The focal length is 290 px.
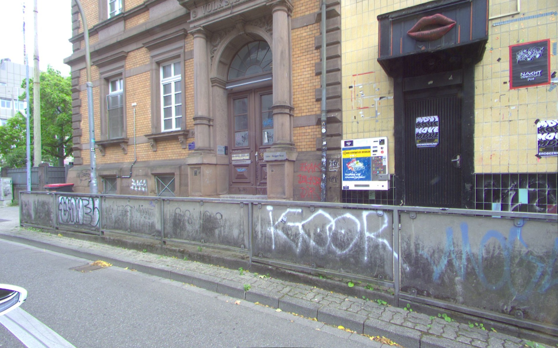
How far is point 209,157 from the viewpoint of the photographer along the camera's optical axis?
8.06 meters

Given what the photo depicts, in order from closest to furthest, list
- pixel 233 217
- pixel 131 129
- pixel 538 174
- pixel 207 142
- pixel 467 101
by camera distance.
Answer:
pixel 233 217, pixel 538 174, pixel 467 101, pixel 207 142, pixel 131 129

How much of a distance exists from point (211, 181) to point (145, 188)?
2.85 m

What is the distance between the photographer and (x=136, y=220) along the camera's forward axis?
18.8ft

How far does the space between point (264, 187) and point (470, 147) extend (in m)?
4.98

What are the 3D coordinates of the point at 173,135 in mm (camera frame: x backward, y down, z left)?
(-9100, -1356, 3395)

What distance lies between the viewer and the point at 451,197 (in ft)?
18.7

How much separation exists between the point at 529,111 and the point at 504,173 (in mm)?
1087

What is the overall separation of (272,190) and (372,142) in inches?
99.5

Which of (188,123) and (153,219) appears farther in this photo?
(188,123)

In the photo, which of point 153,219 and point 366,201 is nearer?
point 153,219

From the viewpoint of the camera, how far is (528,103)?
4942 mm

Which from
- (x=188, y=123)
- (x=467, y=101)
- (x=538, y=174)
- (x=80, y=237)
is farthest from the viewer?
(x=188, y=123)

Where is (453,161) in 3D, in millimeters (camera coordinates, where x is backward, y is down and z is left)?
(-5620, -327, -3429)

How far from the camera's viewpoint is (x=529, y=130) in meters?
4.95

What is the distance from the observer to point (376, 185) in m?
5.73

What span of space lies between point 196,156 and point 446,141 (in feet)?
20.0

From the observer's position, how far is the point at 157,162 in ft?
31.2

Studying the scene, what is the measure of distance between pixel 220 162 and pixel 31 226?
5576mm

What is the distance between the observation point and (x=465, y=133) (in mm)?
5411

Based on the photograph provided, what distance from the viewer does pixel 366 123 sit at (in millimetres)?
6299

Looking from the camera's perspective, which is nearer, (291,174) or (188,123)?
(291,174)

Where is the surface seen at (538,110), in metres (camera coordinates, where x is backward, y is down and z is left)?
(-4.88, -1.14, -4.44)
